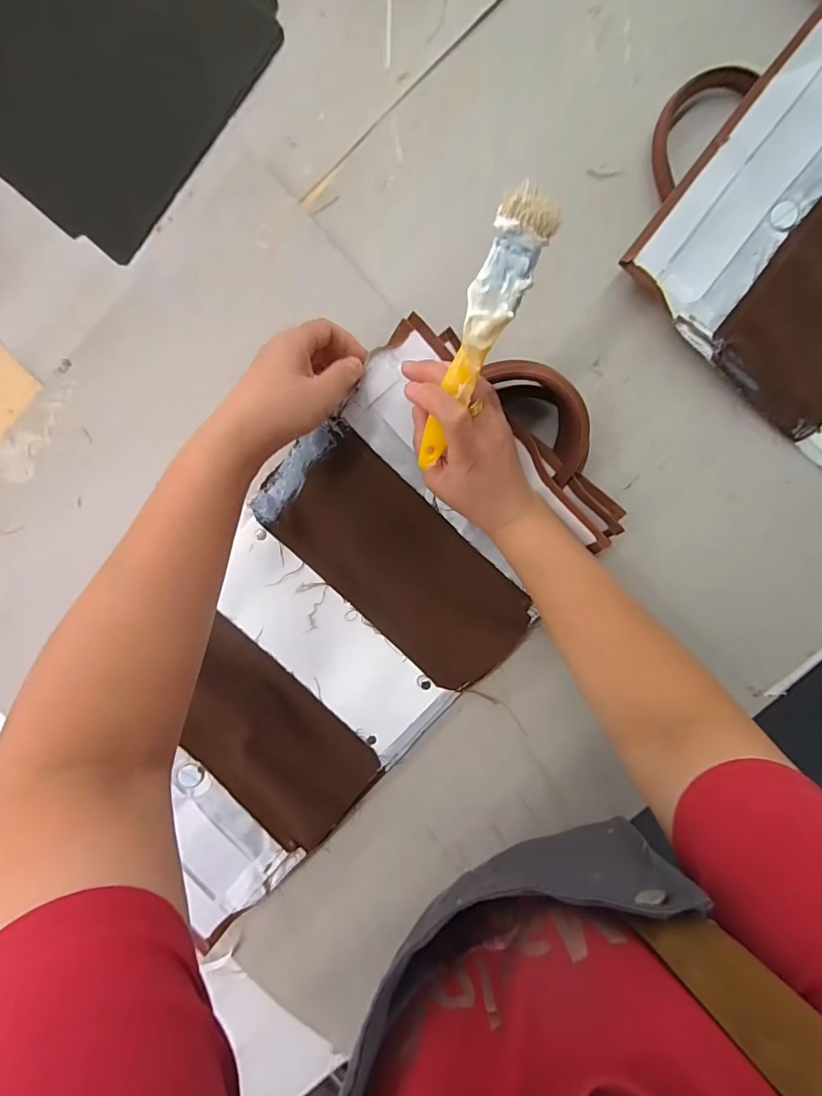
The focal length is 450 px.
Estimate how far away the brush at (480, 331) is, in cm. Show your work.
Edges: (546, 199), (419, 462)
Real size across the line of sight ≈ 16.5 cm
Size in the image = √((546 - 419)² + (462 - 199)²) = 292 px
Distance = focal length × real size / size in the image = 450 × 16.5 / 292 = 25.4 cm
